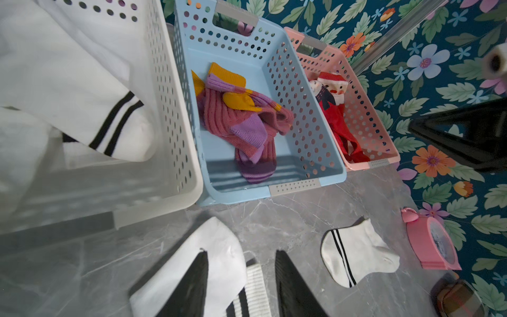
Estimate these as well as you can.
**Question:** Which gripper-frame move puts the fingers right at the blue basket at pixel (259, 56)?
Options: right by 31 millimeters, down by 100 millimeters and forward by 367 millimeters | left by 31 millimeters, up by 100 millimeters and forward by 367 millimeters | right by 31 millimeters, up by 100 millimeters and forward by 367 millimeters | left by 31 millimeters, down by 100 millimeters and forward by 367 millimeters
**Answer:** right by 31 millimeters, up by 100 millimeters and forward by 367 millimeters

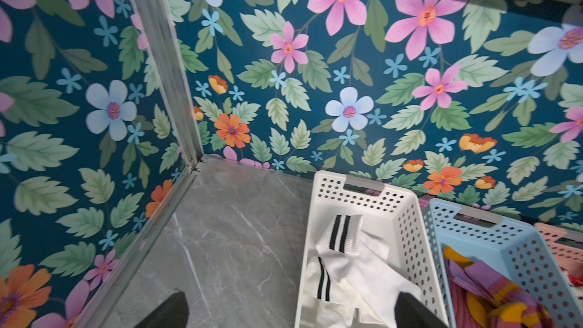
**Question:** Which gripper-frame move puts the fingers right at the white sock at pixel (335, 316)?
Options: left by 59 millimeters, down by 228 millimeters and forward by 141 millimeters | left by 59 millimeters, up by 228 millimeters and forward by 141 millimeters | right by 59 millimeters, down by 228 millimeters and forward by 141 millimeters | right by 59 millimeters, up by 228 millimeters and forward by 141 millimeters
**Answer:** right by 59 millimeters, down by 228 millimeters and forward by 141 millimeters

